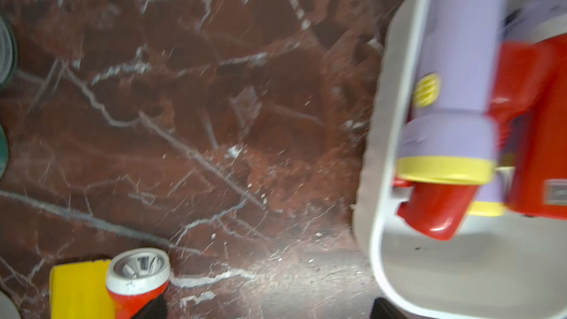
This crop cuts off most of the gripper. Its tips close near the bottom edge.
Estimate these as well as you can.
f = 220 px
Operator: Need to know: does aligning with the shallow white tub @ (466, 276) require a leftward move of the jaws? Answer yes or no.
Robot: no
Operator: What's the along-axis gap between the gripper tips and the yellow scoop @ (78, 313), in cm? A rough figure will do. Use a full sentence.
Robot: The approach-axis offset between the TCP and the yellow scoop @ (78, 313) is 7 centimetres.
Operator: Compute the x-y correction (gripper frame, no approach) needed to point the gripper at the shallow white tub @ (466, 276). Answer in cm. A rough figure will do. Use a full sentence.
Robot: It's 18 centimetres right and 8 centimetres down in the gripper's frame.
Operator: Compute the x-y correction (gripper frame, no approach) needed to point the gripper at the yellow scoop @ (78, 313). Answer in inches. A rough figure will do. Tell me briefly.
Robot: Move 7 inches left and 4 inches down.
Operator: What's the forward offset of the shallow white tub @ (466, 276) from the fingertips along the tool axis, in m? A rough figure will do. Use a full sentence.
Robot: Depth-wise, along the approach, the shallow white tub @ (466, 276) lies in front of the fingers by 0.08 metres.
